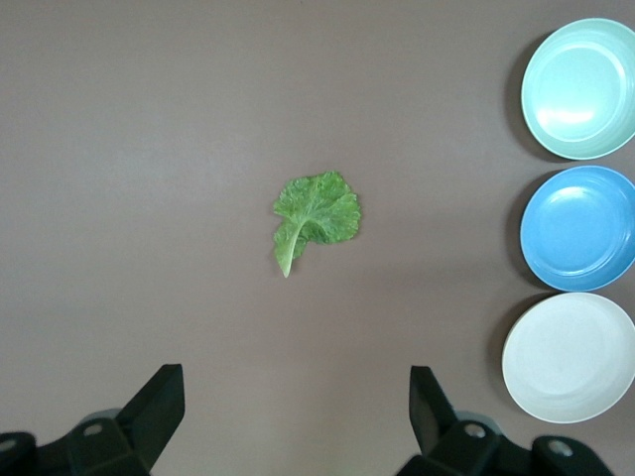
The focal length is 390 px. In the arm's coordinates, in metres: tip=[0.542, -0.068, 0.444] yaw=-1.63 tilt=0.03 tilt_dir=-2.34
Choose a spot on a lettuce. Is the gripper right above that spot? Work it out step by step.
Lettuce: at (318, 207)
Where the gripper would land: (308, 251)
Offset right in the image ≈ 0.017 m
Offset up in the image ≈ 0.070 m
Image right, in the arm's axes = (cos(yaw), sin(yaw)) = (cos(-1.63), sin(-1.63)) = (-0.059, -0.998)
Image up, in the arm's axes = (-sin(yaw), cos(yaw)) = (0.998, -0.059)
Move = offset right × image right + offset up × image up = 0.017 × (-0.059, -0.998) + 0.070 × (0.998, -0.059) = (0.069, -0.021) m
Target = tip + move = (0.542, -0.068) + (0.069, -0.021) = (0.611, -0.089) m
Length of the move = √(0.069² + (-0.021)²) = 0.072 m
Lined up (within 0.02 m)? 0.072 ≥ 0.02, so no
